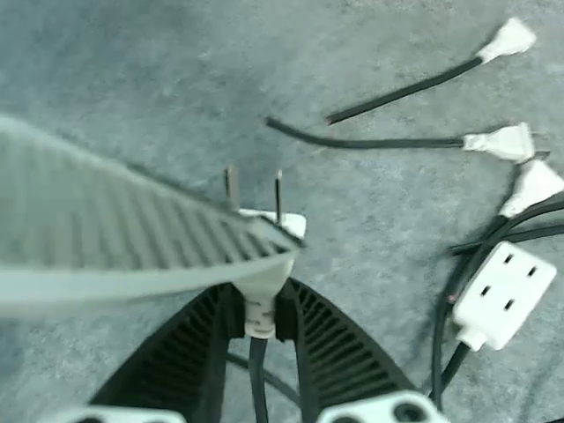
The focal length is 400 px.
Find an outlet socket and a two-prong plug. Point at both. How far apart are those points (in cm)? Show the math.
Outlet socket: pixel (502, 294), depth ≈ 19.9 cm
Two-prong plug: pixel (262, 315), depth ≈ 12.0 cm
Offset in the image plane ≈ 11.4 cm
Depth offset = 19.9 - 12.0 = 7.9 cm
Total distance = √(offset in the image plane² + depth offset²) = √(11.4² + 7.9²) = 13.9 cm
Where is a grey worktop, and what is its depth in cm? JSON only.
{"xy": [133, 70], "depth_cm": 24.4}
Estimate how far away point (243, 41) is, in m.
0.257
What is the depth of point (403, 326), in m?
0.208
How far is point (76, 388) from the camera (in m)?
0.189
